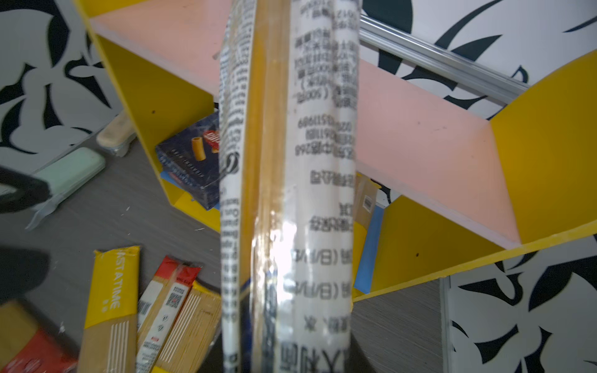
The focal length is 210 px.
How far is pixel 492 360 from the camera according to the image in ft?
1.533

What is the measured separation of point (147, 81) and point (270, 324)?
39.2 centimetres

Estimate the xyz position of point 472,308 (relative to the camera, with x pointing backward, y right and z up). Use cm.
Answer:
(-55.6, 50.0, -30.0)

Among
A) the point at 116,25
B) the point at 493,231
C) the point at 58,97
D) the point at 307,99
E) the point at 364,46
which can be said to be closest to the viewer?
the point at 307,99

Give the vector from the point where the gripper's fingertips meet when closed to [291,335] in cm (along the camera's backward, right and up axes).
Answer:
(4.2, 0.3, 1.6)

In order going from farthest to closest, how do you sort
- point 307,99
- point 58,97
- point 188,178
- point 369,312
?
point 58,97, point 369,312, point 188,178, point 307,99

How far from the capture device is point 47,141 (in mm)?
585

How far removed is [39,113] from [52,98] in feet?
0.163

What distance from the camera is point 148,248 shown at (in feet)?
1.631

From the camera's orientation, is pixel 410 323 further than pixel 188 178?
Yes

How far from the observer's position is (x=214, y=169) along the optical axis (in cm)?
39.8

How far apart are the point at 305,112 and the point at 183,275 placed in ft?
1.636

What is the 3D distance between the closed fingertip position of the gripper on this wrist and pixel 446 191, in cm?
20.4

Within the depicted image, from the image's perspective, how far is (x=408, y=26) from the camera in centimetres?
40.0

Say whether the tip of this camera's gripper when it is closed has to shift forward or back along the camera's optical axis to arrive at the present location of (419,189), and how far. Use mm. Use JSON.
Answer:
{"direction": "forward", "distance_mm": 107}

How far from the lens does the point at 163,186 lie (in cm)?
48.5

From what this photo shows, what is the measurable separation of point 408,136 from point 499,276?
21.86 inches

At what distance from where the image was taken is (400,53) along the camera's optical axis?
41.0 centimetres

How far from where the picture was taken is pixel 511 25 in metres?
0.349

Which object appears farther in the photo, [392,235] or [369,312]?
[369,312]

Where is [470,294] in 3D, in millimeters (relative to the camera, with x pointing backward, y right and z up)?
(-577, 513, -277)

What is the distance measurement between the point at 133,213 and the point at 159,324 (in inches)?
10.53

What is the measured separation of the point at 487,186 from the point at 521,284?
0.458m

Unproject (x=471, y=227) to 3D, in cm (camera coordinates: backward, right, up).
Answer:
(-20.2, 18.0, -3.6)

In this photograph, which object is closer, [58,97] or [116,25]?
[116,25]

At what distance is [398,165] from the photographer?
0.698ft

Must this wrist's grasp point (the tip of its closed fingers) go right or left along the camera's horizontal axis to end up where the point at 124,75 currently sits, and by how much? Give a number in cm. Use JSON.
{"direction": "left", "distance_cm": 22.2}
